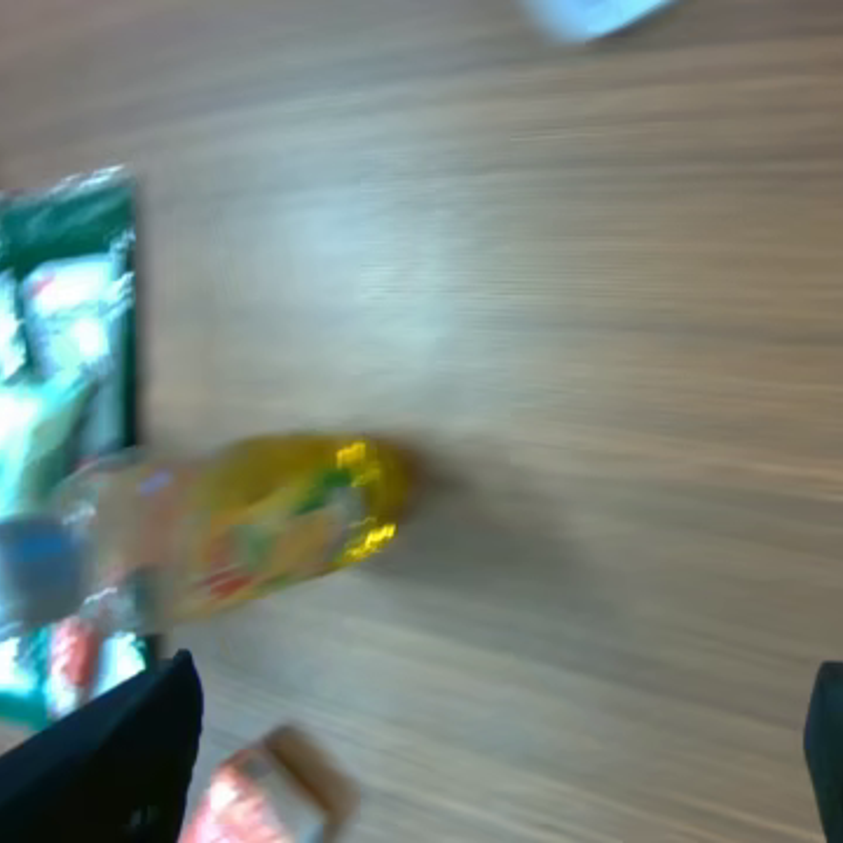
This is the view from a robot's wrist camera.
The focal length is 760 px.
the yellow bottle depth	0.244 meters
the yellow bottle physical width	0.051 meters
